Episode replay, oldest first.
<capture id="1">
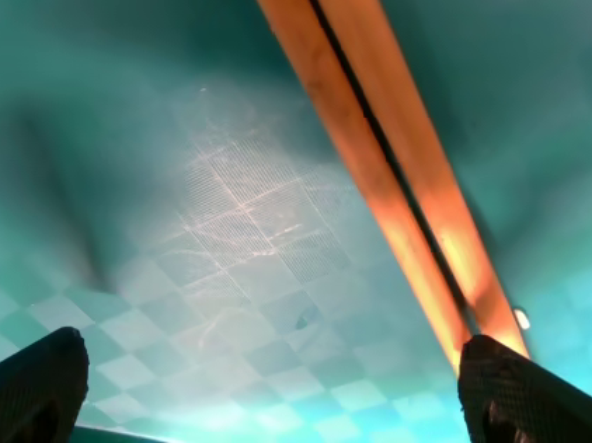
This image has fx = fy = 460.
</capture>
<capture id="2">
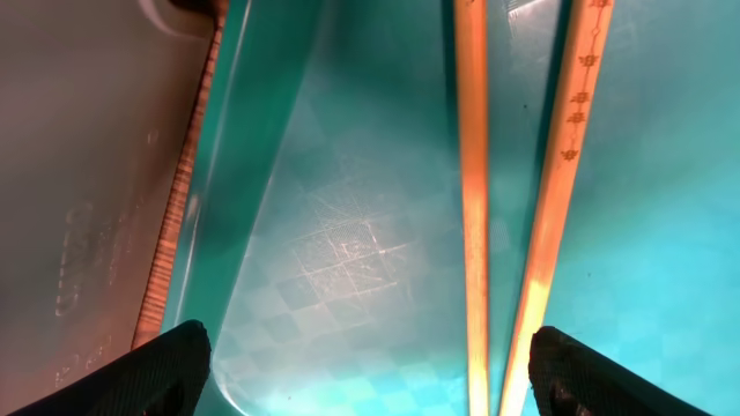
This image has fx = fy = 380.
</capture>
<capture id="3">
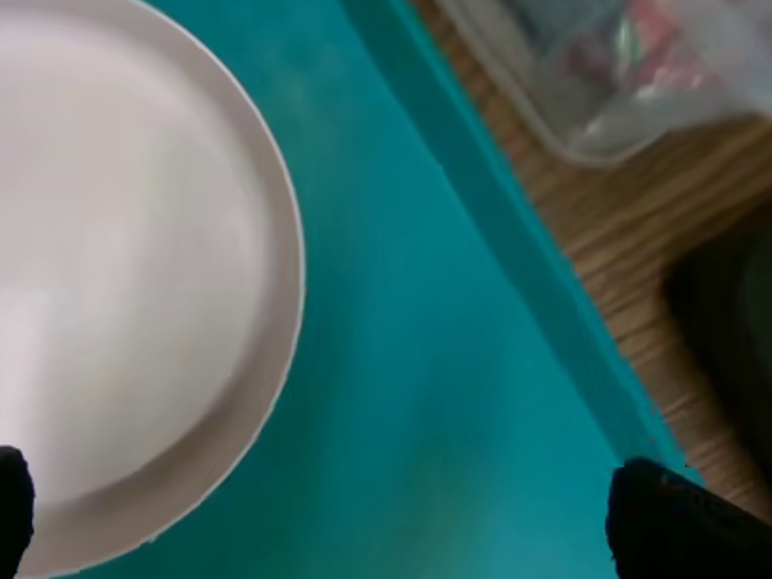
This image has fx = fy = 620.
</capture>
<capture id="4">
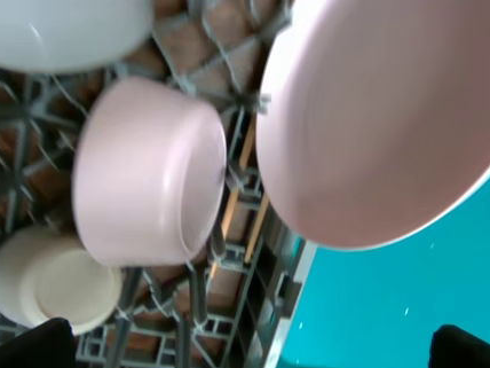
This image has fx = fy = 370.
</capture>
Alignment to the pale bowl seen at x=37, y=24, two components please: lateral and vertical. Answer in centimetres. left by 10.3 cm / up by 7.3 cm
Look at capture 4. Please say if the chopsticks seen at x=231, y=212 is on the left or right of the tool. left
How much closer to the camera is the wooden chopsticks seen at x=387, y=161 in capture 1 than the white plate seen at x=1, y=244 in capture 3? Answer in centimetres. 11.4 cm
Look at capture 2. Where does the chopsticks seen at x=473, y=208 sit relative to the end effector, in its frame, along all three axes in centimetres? right by 2.9 cm / up by 2.7 cm / forward by 2.3 cm
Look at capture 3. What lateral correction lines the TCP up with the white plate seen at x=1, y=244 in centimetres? left by 10.4 cm
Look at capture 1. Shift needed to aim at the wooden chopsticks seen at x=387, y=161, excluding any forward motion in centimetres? right by 2.2 cm / up by 4.0 cm
